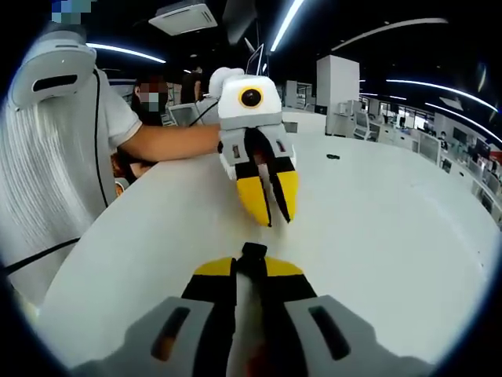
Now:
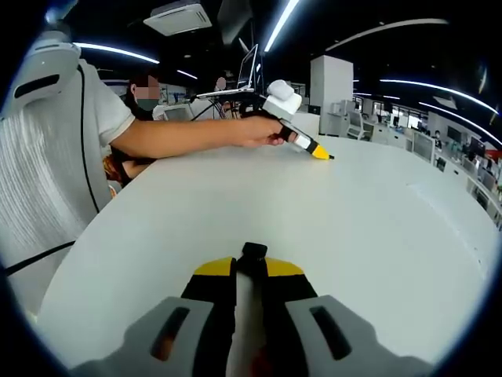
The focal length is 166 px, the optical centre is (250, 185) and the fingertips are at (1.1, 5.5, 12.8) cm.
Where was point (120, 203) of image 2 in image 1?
[124, 204]
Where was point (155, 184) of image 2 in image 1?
[161, 185]
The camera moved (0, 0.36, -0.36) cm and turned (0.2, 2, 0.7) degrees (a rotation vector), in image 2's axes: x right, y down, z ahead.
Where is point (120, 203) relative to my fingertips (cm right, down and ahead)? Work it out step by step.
In image 1: (124, 204)
Lens distortion: too large to triangulate
Depth by eye ≈ 20.3 cm
Right of the camera ≈ -20.9 cm
Down from the camera ≈ 2.9 cm
From the fingertips = (right, down, depth) - fingertips = (-20.9, 2.9, 20.3) - (1.1, 5.5, 12.8) = (-22.0, -2.6, 7.5) cm
If I closed now, would that point be between the fingertips? no
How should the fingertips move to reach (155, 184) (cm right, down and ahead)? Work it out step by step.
In image 1: (161, 185)
Lens distortion: too large to triangulate
Depth by eye ≈ 25.9 cm
Right of the camera ≈ -16.9 cm
Down from the camera ≈ -0.3 cm
From the fingertips = (right, down, depth) - fingertips = (-16.9, -0.3, 25.9) - (1.1, 5.5, 12.8) = (-18.0, -5.8, 13.1) cm
If I closed now, would that point be between the fingertips? no
